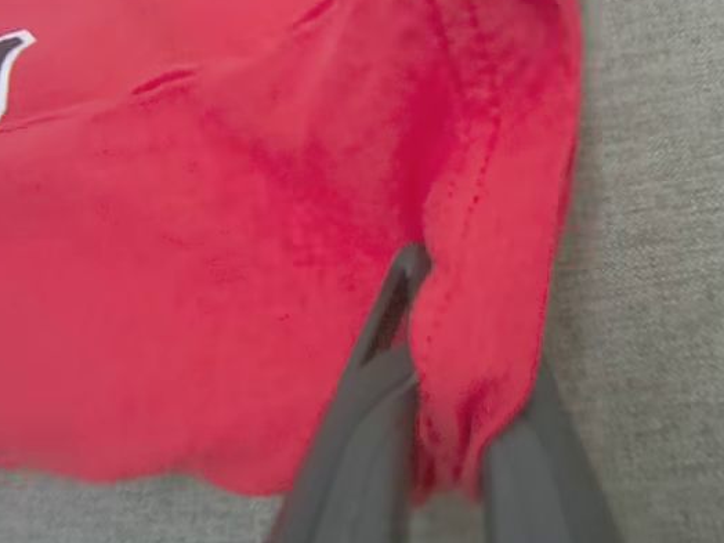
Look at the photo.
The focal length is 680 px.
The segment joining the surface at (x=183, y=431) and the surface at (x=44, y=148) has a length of 6.8 centimeters.
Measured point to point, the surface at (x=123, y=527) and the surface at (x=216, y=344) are 3.6 centimeters apart.
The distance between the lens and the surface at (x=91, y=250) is 14.5 centimeters.
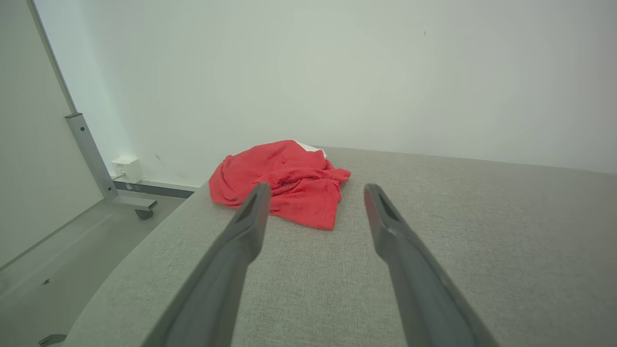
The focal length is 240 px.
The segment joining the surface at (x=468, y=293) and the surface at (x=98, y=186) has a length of 103.2 centimeters.
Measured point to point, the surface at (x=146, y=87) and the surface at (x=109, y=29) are 19.5 centimeters apart.
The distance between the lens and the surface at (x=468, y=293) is 21.5 centimeters.
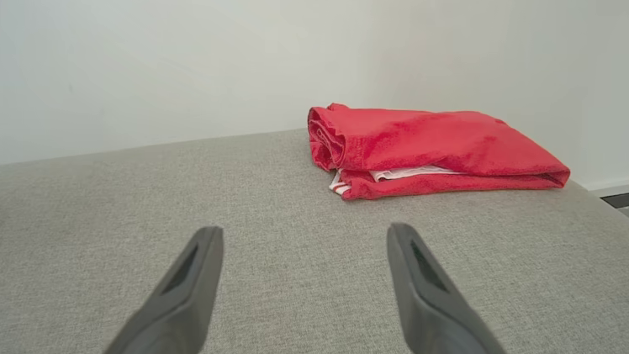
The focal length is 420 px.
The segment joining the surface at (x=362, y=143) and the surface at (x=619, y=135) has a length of 71.8 centimeters.
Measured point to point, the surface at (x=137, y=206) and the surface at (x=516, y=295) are 28.1 centimeters apart.
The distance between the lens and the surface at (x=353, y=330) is 21.8 centimeters.
